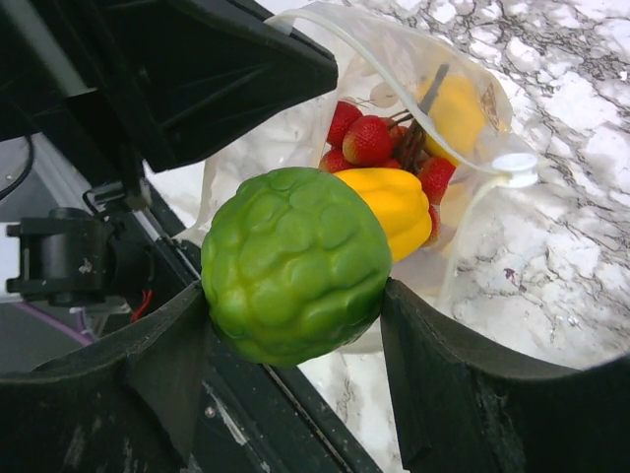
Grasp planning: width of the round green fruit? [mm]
64

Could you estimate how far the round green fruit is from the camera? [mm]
117

